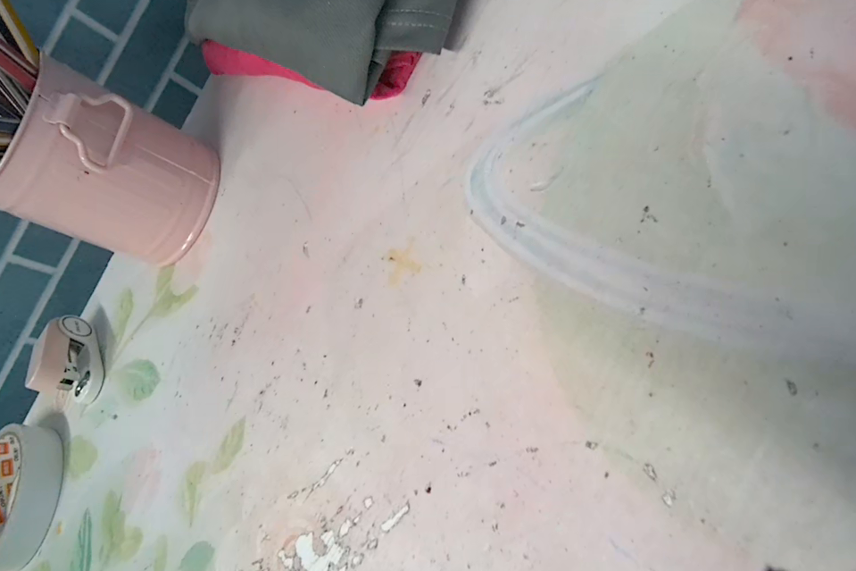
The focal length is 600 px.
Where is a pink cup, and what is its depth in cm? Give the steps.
Pixel: (104, 173)
Opposite edges: (75, 237), (140, 108)
Size in pixels = √((140 − 75)² + (237 − 108)²) = 144 px
Actual size ≈ 8.5 cm
Distance from the camera = focal length × actual size ÷ size in pixels = 600 × 8.5 ÷ 144 = 35.4 cm
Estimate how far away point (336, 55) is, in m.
0.293
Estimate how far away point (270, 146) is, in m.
0.389
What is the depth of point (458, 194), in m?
0.281
